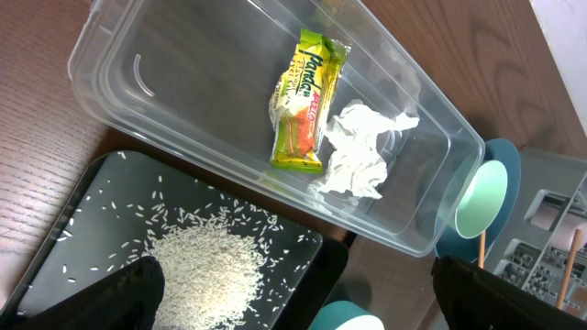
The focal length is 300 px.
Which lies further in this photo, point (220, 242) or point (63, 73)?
point (220, 242)

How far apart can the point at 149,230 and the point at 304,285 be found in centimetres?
20.0

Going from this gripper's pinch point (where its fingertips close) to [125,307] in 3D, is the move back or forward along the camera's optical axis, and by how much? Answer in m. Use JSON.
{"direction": "back", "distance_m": 0.019}

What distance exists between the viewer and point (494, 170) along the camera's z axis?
434 millimetres

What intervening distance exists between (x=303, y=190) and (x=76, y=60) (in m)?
0.22

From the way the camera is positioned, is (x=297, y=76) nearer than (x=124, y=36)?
No

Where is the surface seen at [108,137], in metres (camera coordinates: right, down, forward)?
(-0.145, -0.022, 0.229)

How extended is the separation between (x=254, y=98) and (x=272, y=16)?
73 mm

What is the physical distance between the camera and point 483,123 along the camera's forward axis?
466 mm

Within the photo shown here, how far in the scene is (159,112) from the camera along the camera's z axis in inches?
9.40

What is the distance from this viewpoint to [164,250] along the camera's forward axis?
271mm

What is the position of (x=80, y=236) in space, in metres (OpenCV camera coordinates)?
(-0.171, 0.057, 0.234)

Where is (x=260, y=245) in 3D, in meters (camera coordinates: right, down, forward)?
(-0.039, 0.086, 0.322)

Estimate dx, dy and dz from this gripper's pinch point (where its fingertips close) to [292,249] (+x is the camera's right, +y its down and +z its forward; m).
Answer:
(-0.003, 0.064, 0.251)

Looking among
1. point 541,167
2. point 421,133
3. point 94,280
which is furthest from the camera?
point 541,167

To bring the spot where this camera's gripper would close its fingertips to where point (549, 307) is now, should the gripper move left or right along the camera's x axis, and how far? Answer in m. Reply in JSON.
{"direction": "right", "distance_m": 0.053}

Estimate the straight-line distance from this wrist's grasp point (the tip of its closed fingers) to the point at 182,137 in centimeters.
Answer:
19.1

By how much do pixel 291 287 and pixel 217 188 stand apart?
0.542 feet

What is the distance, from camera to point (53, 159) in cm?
21.6

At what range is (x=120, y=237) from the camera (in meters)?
0.25

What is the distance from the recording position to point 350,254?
15.67 inches

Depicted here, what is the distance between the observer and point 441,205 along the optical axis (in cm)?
30.7

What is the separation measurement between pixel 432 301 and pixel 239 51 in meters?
0.54

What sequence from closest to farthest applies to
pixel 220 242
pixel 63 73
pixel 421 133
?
pixel 63 73 < pixel 220 242 < pixel 421 133

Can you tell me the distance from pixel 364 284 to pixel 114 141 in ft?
1.21

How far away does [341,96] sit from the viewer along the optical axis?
0.31 meters

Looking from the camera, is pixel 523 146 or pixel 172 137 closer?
pixel 172 137
